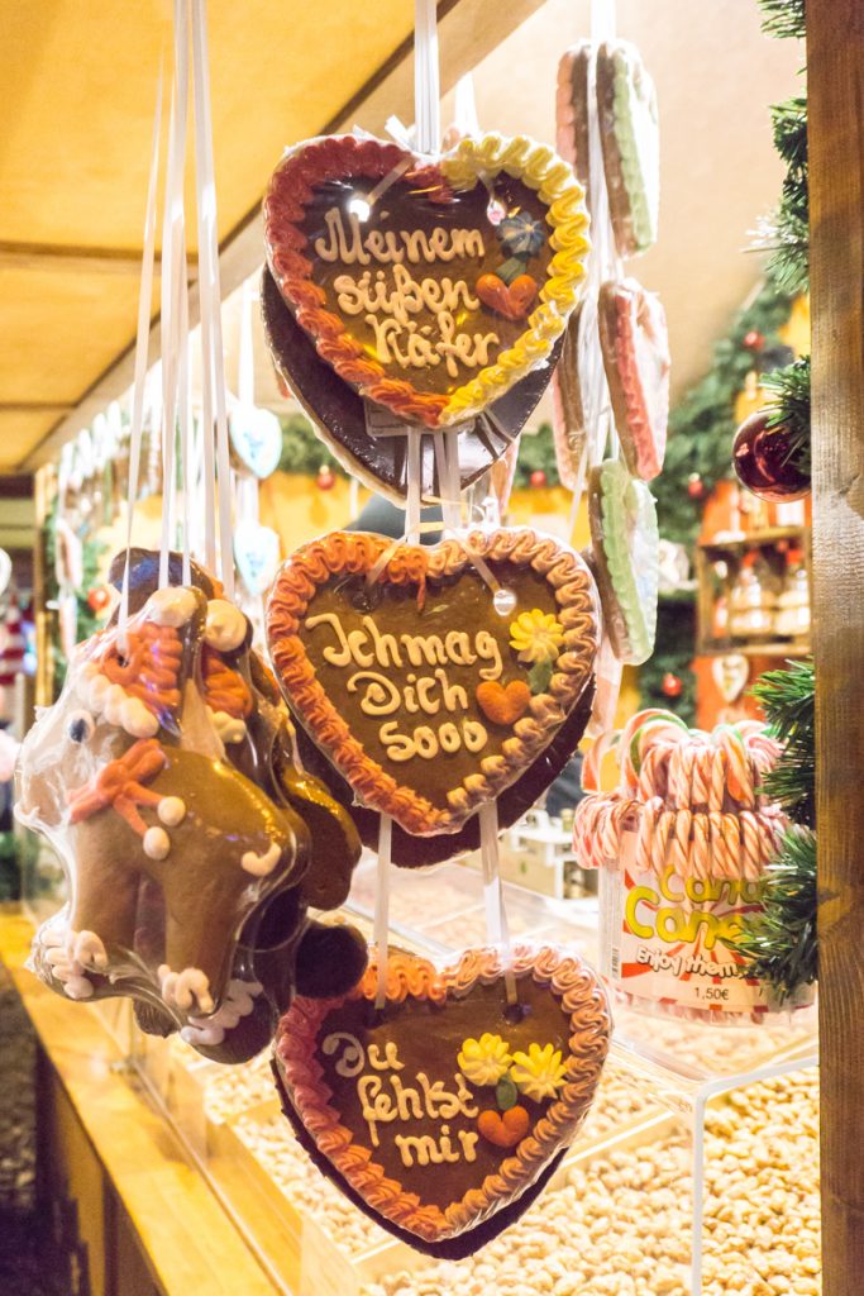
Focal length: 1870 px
Compute the depth of the plastic tub of candy canes at [683, 866] in camera coordinates. ~122.6 cm
Compute the depth of the spot at pixel [383, 963] in camera coordinates. ~100.9 cm
Compute the depth of the heart-shaped gingerbread cookie at [430, 661] in camera coordinates. ~100.2 cm
Compute the depth of the spot at pixel [512, 624] in camera coordinates. ~99.9 cm
Compute the depth of the spot at pixel [429, 191] in camera coordinates. ~102.4 cm
